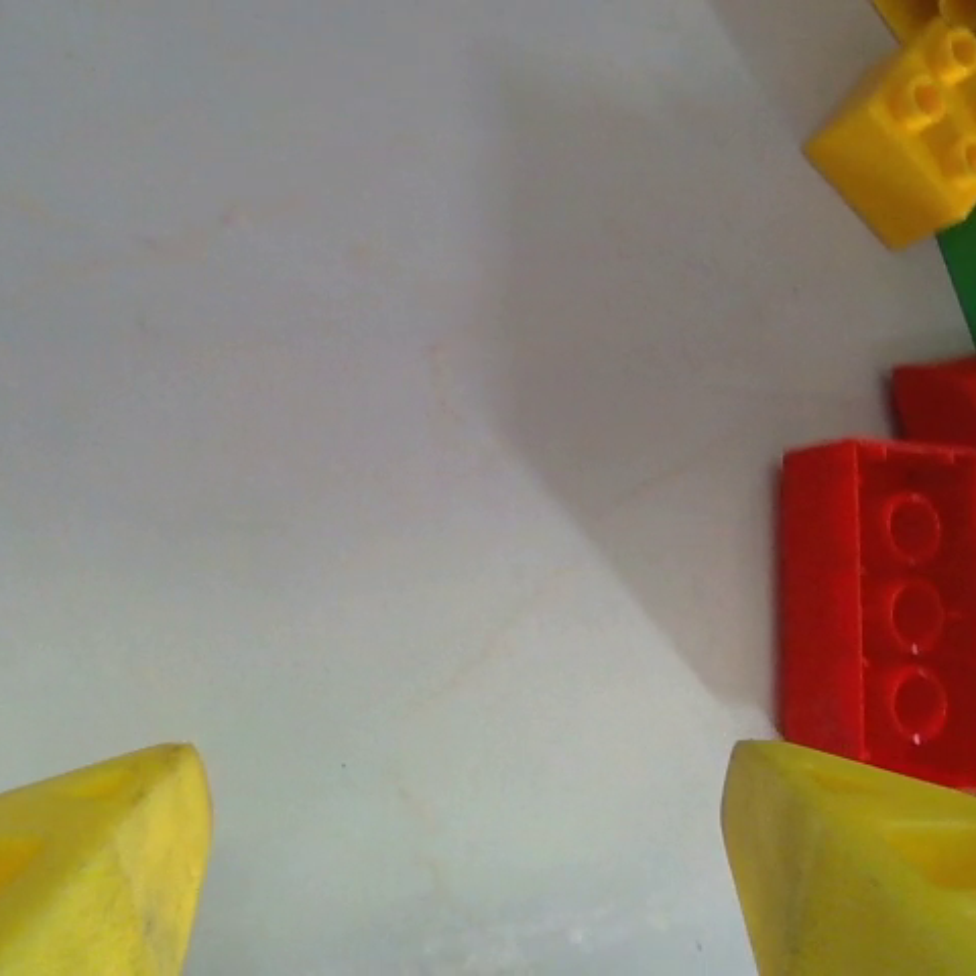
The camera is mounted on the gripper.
* **the red bricks at pixel x=889, y=611 side-to-side offset relative to the gripper:** 3.1 inches to the right
* **camera-to-red bricks at pixel x=889, y=611 distance:** 5.7 inches
